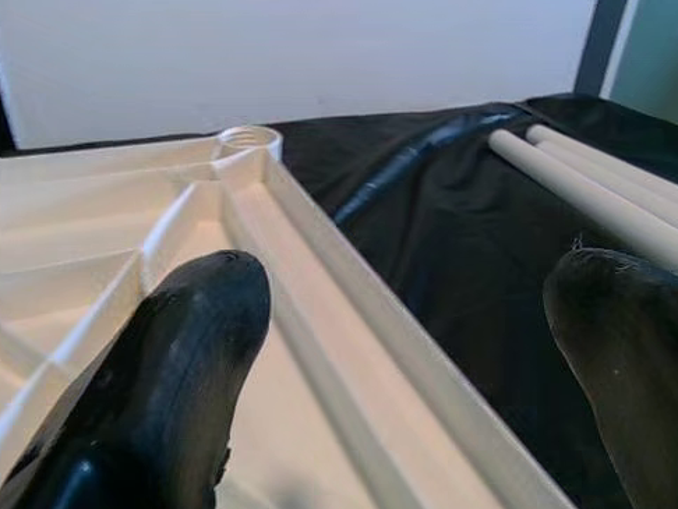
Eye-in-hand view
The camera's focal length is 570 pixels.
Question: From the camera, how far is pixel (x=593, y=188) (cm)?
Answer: about 47.4 cm

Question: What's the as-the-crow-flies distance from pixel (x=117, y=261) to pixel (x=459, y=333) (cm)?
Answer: about 20.0 cm

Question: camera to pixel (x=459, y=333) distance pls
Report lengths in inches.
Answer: about 12.7 in

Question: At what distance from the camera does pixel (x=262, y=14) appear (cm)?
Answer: about 61.4 cm

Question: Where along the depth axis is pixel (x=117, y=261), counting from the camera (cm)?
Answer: about 33.1 cm

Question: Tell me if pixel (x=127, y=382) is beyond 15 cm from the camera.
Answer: no

